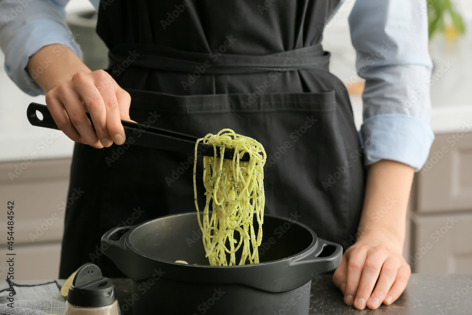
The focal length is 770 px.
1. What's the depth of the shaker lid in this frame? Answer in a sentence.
The shaker lid sits about 765 millimetres away.
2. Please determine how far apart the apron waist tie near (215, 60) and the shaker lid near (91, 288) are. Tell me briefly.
396 millimetres or so.
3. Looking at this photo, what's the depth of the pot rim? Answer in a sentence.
I'd estimate 774 millimetres.
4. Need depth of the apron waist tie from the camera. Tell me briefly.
1039 millimetres.
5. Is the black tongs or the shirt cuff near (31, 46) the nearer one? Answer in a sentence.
The black tongs are nearer the lens.
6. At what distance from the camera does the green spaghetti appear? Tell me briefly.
About 980 millimetres.
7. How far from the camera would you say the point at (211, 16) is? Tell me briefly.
Depth: 1031 millimetres.
